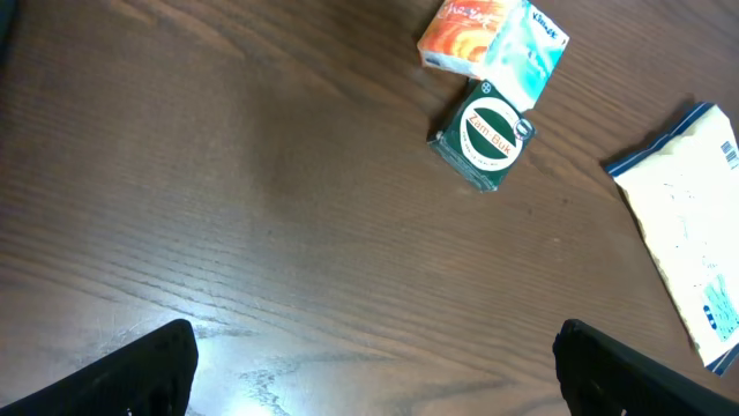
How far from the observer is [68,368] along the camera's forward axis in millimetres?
235

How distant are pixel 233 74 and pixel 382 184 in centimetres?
13.1

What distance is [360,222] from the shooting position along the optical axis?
28.5cm

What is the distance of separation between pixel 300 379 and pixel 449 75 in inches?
10.29

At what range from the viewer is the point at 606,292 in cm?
34.9

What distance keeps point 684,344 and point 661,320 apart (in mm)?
42

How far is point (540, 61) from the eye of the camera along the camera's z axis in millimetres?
294

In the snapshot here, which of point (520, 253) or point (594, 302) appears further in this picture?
point (594, 302)

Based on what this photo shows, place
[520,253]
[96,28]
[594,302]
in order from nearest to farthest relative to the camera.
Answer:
1. [96,28]
2. [520,253]
3. [594,302]

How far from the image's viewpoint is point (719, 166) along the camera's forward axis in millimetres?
365

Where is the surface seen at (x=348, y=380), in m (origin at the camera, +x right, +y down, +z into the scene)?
(-0.019, 0.130, 0.284)

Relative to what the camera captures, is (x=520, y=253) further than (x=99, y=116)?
Yes

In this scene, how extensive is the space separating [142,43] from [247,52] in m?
0.066

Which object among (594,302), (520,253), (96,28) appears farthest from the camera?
(594,302)

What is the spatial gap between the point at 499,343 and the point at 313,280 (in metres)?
0.170

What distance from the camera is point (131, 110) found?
9.54 inches

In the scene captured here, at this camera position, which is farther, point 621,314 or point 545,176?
point 621,314

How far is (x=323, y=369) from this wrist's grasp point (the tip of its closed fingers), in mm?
205

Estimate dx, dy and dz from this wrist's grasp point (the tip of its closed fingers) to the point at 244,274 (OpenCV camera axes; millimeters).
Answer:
(-89, 12, 167)

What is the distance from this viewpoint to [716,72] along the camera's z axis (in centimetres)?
38.4

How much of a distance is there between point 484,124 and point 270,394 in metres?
0.254

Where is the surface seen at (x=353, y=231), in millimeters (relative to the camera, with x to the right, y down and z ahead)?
(-14, 17, 283)

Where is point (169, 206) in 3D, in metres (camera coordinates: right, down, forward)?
(-0.136, -0.002, 0.249)

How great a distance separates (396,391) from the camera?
29.4cm

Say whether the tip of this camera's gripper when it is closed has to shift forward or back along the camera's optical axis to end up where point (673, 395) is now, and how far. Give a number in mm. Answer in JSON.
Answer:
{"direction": "back", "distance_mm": 36}

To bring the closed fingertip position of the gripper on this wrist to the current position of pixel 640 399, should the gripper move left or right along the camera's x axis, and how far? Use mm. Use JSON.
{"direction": "right", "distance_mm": 48}

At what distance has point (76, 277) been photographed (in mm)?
235
